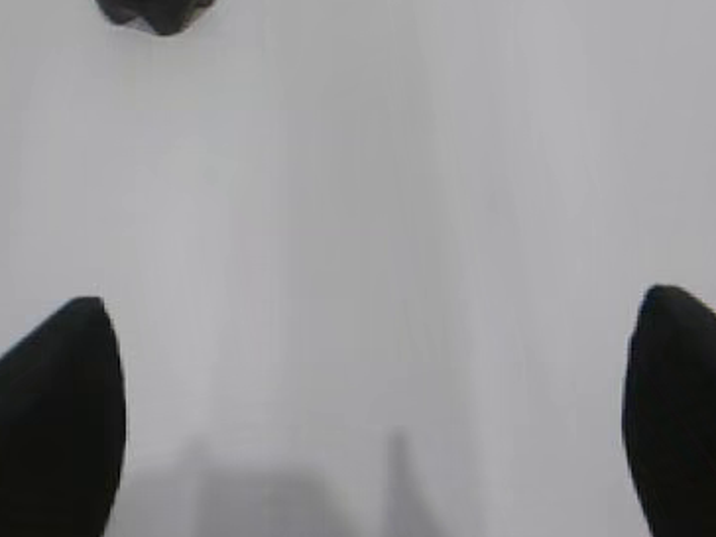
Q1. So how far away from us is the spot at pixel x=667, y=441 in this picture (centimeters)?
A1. I'd estimate 10.9 centimeters.

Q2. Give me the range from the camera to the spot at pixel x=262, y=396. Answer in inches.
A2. I'd say 14.7 inches.

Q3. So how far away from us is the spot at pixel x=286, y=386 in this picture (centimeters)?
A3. 37.5 centimeters, roughly.

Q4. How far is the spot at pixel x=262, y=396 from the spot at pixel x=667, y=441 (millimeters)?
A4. Roughly 274 millimeters in a straight line.

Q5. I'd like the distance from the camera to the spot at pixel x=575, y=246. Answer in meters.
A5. It's 0.412 meters away.

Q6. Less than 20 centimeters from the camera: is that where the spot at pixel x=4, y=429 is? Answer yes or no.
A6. yes

